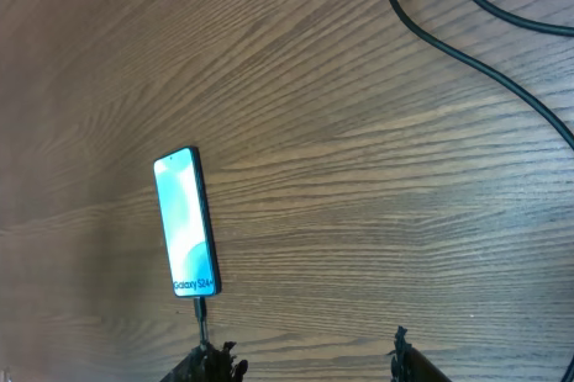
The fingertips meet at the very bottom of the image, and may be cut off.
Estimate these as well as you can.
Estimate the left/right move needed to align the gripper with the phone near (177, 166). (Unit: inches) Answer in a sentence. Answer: To line the gripper up with the phone near (177, 166), it needs to move 5.9in to the left.
